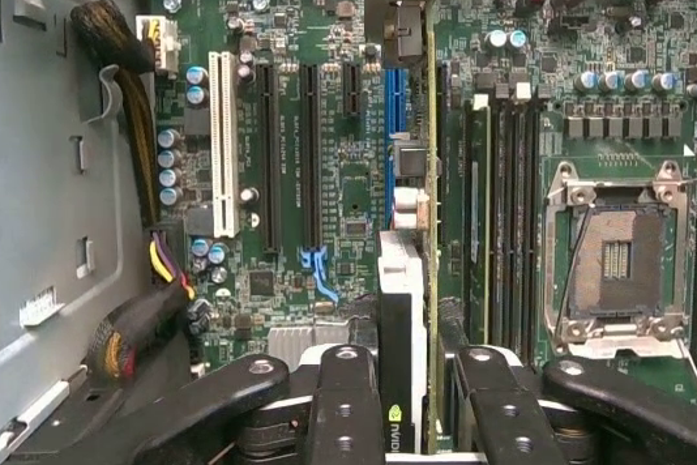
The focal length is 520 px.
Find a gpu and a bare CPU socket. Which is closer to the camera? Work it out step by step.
Gpu: at (403, 288), depth ~ 12.5 cm
Bare CPU socket: at (616, 260), depth ~ 26.5 cm
Depths: 12.5 < 26.5
Closer to the camera: gpu
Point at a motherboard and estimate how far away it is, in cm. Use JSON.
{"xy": [298, 182], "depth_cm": 25.3}
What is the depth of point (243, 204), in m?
0.252
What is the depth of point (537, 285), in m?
0.262
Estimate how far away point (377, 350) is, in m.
0.121
